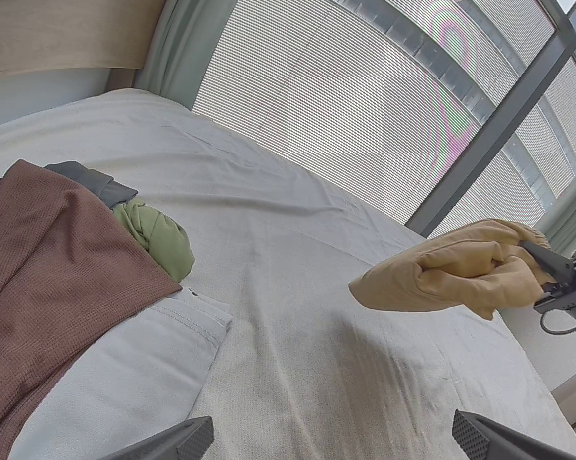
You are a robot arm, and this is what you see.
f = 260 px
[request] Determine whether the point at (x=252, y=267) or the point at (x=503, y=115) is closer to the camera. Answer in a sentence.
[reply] The nearer one is the point at (x=252, y=267).
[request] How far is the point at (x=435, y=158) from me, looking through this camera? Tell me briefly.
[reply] Around 51.1 inches.
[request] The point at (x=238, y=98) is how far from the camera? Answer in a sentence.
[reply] I'd estimate 44.5 inches.
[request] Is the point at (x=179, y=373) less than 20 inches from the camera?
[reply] Yep.
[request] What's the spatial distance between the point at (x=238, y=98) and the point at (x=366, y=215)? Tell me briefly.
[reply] roughly 29.9 inches
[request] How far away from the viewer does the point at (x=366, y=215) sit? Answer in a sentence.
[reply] Its depth is about 39.9 inches.
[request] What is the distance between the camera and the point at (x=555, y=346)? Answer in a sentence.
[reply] It's 40.9 inches away.
